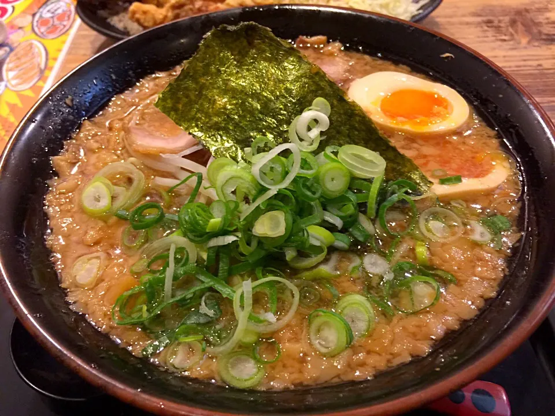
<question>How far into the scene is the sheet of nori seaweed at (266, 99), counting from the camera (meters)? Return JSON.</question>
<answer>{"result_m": 0.233}</answer>
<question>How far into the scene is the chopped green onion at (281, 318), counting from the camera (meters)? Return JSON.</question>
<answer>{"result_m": 0.193}</answer>
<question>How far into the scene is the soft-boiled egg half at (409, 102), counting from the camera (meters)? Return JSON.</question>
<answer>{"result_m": 0.254}</answer>
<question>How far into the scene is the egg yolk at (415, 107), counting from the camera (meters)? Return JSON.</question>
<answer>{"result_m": 0.252}</answer>
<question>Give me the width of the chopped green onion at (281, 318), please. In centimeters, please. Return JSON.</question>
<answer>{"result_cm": 2.2}</answer>
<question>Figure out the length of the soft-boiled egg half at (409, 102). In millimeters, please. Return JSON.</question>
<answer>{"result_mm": 54}</answer>
